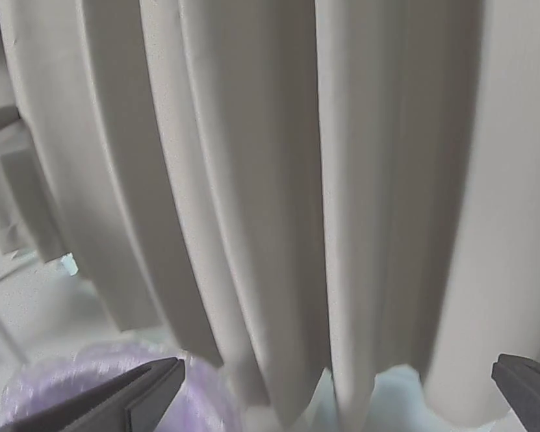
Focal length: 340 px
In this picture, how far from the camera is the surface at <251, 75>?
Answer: ~23.9 centimetres
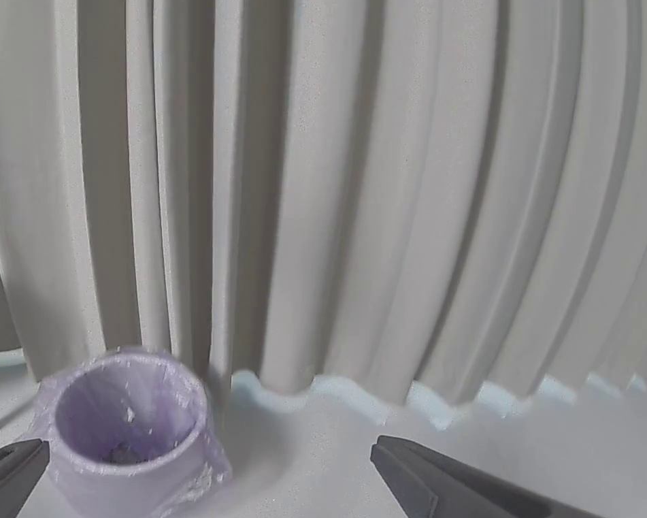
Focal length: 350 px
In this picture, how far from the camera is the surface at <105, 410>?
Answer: ~46.4 centimetres
